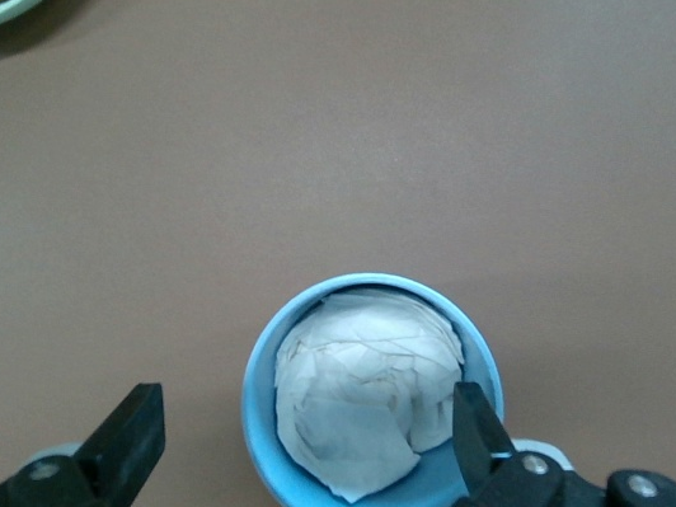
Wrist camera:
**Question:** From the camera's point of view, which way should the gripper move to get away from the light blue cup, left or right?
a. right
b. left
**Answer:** b

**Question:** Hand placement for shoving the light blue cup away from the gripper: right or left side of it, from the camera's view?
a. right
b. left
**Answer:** b

